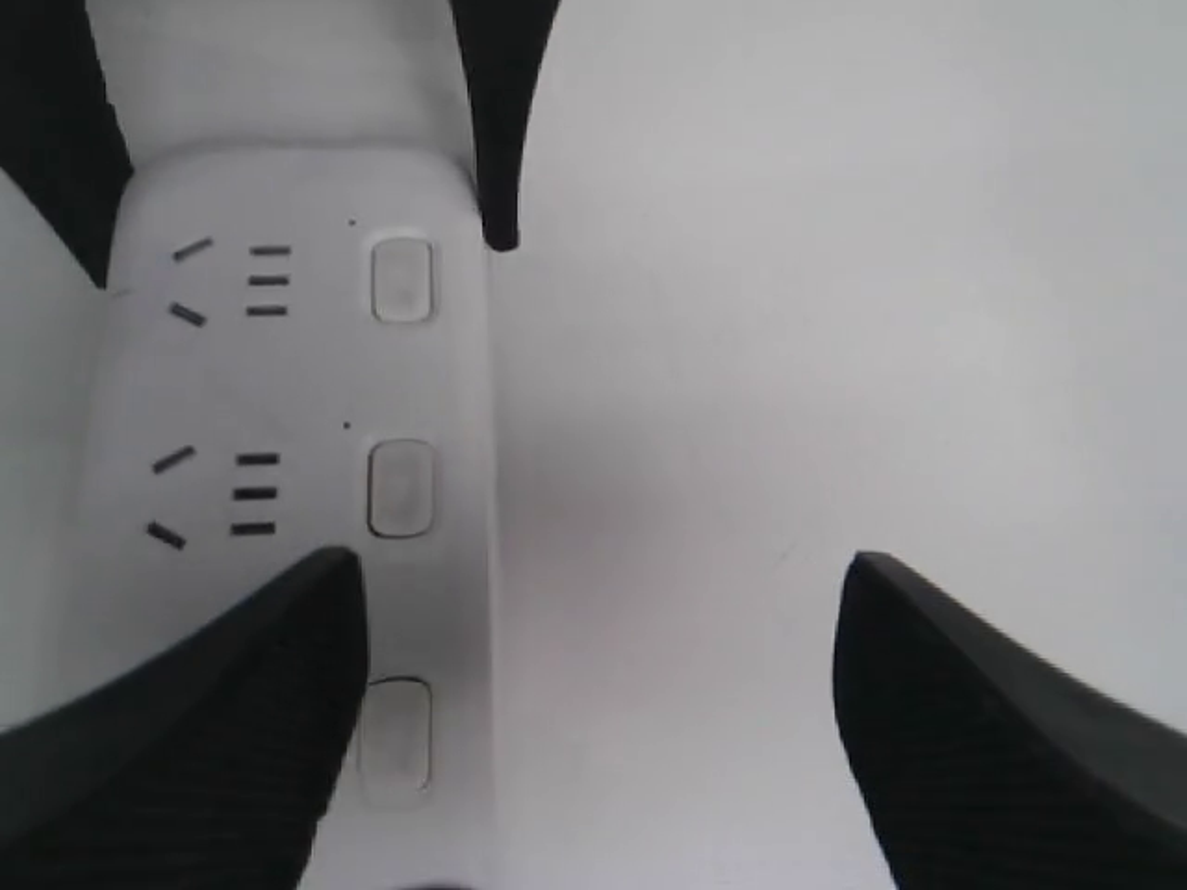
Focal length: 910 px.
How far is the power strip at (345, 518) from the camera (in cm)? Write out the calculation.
Physical span ≈ 7.0 cm
Edges: (78, 518), (492, 518)
Span in pixels = 492 - 78 = 414 px
Depth = focal length * physical span / span in pixels = 910 * 7.0 / 414 = 15.4 cm
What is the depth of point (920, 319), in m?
0.210
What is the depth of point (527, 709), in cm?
18.0
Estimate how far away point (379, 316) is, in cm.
17.1
